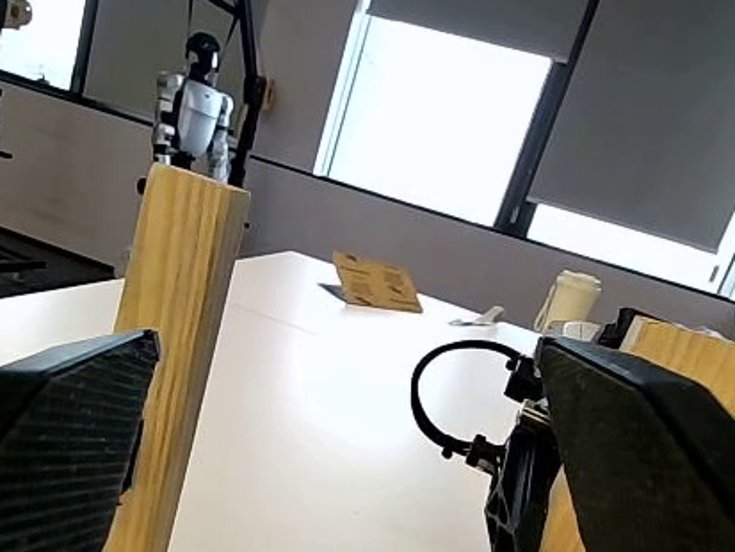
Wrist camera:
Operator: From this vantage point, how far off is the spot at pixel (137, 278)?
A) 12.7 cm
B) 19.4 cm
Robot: A
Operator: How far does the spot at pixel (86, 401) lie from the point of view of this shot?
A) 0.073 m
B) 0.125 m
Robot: A
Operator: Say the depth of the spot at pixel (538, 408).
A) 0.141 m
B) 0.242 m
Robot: B
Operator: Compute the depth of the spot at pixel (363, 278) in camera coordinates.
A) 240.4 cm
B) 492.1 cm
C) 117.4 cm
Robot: C
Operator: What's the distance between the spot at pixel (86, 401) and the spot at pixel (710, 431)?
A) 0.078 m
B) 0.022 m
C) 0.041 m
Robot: A
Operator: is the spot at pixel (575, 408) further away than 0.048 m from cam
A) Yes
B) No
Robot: A
